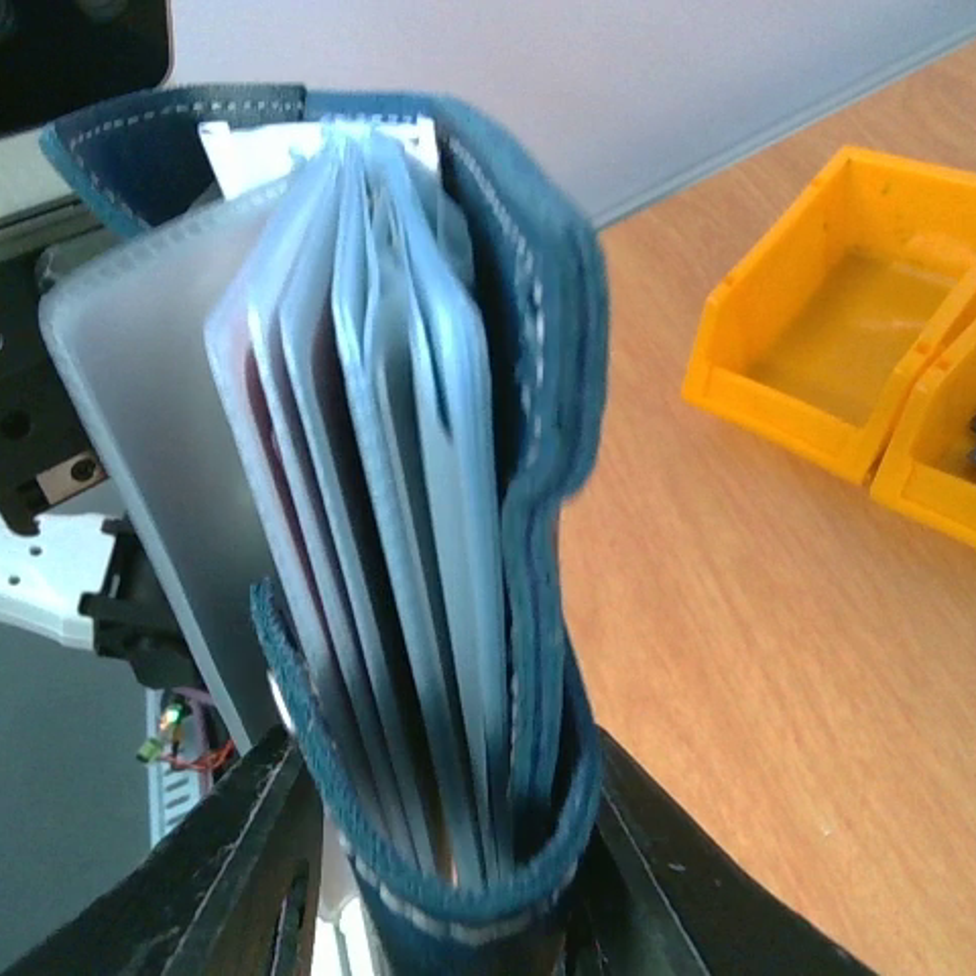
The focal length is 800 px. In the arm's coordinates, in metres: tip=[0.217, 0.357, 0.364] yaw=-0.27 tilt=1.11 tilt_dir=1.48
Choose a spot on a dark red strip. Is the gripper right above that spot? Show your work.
Dark red strip: at (277, 478)
Where the gripper would land: (436, 765)
Error right in the image ≈ 0.001 m
Error up in the image ≈ 0.013 m
Image right, in the arm's axes = (cos(yaw), sin(yaw)) = (cos(-0.27), sin(-0.27)) = (0.964, -0.267)
Image up, in the arm's axes = (-sin(yaw), cos(yaw)) = (0.267, 0.964)
Move = error right · image right + error up · image up = 0.001 · (0.964, -0.267) + 0.013 · (0.267, 0.964) = (0.004, 0.012) m
Goal = tip + move = (0.217, 0.357) + (0.004, 0.012) = (0.221, 0.369) m
Distance to move = √(0.004² + 0.012²) = 0.013 m
Lined up (within 0.02 m)? 0.013 < 0.02, so yes
